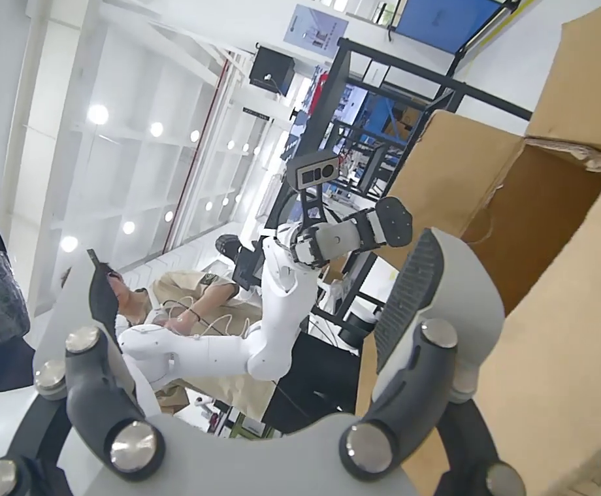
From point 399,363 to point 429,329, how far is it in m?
0.011

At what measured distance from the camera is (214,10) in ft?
11.128

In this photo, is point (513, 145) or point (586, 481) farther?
point (513, 145)

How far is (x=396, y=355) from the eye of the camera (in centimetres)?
8.6

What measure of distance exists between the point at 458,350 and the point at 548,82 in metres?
0.397

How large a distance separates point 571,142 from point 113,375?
385mm

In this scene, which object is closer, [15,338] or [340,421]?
[340,421]

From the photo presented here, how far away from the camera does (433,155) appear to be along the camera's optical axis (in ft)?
1.554

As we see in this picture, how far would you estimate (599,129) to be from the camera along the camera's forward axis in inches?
10.06

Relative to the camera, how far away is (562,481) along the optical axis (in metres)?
0.173

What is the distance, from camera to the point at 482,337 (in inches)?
3.27

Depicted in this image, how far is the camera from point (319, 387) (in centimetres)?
113.7

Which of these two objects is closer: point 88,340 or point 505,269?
point 88,340

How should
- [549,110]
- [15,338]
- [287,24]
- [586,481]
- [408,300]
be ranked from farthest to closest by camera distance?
[287,24] > [15,338] > [549,110] > [586,481] > [408,300]

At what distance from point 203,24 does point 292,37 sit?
113.5 cm

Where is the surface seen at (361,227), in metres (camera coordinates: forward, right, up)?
(0.391, 0.070, 0.021)

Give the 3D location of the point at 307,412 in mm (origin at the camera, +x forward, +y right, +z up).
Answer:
(1103, 14, -544)

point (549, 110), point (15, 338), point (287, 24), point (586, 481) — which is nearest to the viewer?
point (586, 481)

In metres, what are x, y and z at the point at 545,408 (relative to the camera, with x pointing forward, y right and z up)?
(0.202, 0.144, -0.094)

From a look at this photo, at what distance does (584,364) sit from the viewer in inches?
7.43

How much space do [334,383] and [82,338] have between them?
46.05 inches

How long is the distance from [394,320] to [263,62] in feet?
13.639

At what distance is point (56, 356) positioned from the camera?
0.076 meters
